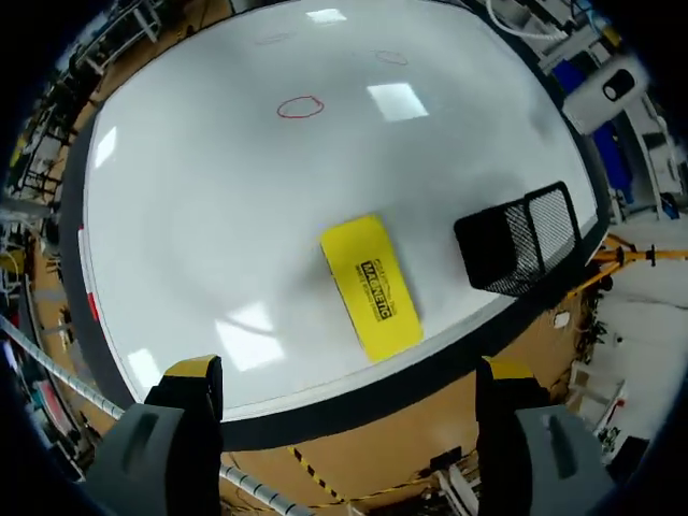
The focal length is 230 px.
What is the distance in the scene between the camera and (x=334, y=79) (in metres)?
0.191

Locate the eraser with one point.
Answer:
[371,284]

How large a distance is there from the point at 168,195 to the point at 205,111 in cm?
10.5

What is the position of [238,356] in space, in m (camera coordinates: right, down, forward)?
(-0.104, 0.087, 0.180)

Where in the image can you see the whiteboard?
(195, 194)

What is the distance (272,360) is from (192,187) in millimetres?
183

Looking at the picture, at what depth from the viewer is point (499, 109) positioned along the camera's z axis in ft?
0.706

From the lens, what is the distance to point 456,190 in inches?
8.01

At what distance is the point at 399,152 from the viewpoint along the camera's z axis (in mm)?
197

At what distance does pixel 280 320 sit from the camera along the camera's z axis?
18.5 cm

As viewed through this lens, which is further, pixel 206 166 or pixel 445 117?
pixel 445 117

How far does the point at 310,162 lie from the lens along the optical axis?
0.188 meters

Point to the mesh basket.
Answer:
(516,240)

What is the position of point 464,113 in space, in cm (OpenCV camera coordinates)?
(14.2, -18.4, 20.8)

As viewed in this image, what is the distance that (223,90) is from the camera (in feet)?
0.581

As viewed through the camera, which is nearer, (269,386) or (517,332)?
(269,386)

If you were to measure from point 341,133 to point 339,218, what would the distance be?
85mm

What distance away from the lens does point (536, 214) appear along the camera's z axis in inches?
8.28

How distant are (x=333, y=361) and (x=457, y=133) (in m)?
0.272
